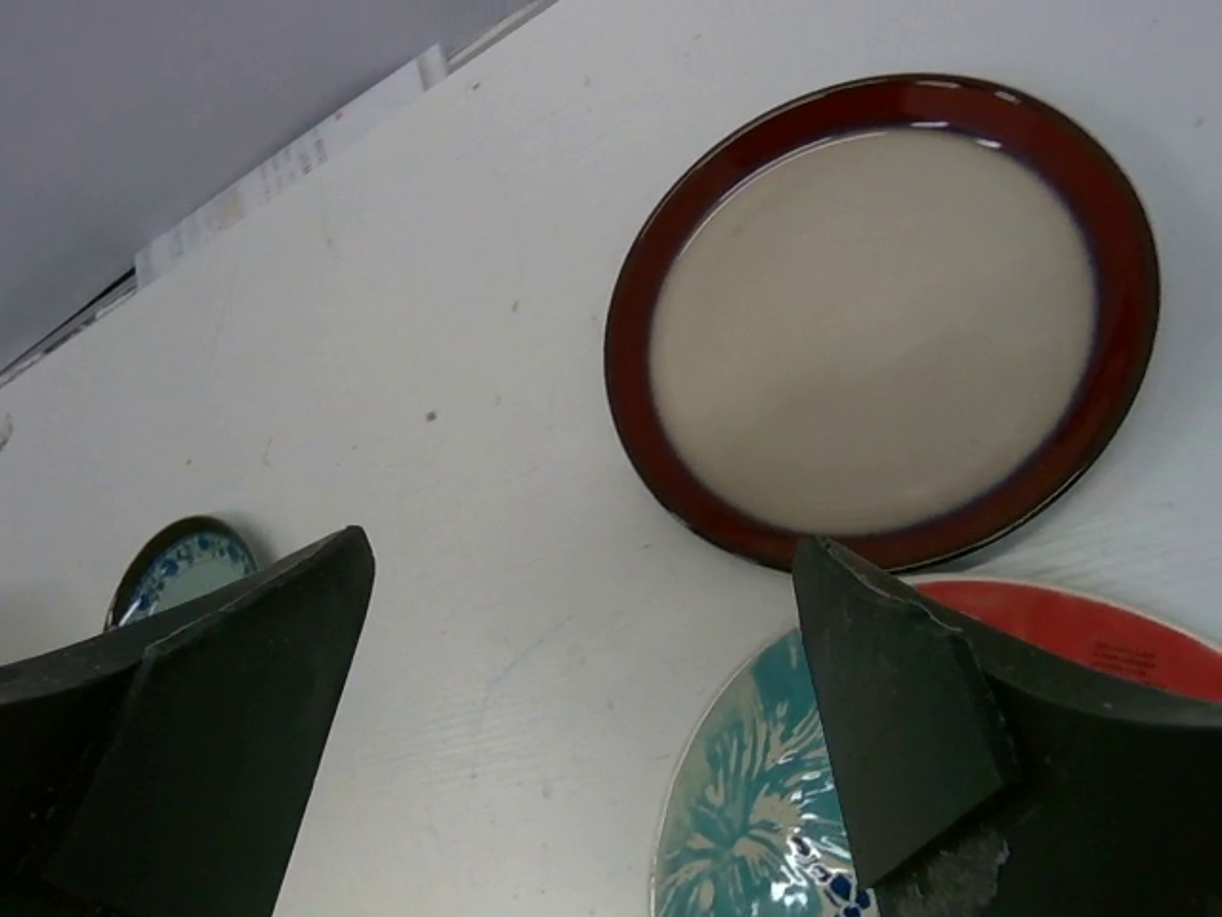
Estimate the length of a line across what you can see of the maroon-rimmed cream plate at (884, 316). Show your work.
Actual size ≈ 20.0 cm
Edges: (608, 322), (1156, 322)
Apparent size = 1156 - 608 = 548 px
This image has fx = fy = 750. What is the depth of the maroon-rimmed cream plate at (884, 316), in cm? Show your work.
Depth = focal length * actual size / apparent size = 750 * 20.0 / 548 = 27.4 cm
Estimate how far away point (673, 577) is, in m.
0.31
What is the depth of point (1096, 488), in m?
0.25
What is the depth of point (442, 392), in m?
0.40
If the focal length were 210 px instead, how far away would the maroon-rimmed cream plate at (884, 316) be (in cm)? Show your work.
Depth = focal length * actual size / apparent size = 210 * 20.0 / 548 = 7.7 cm
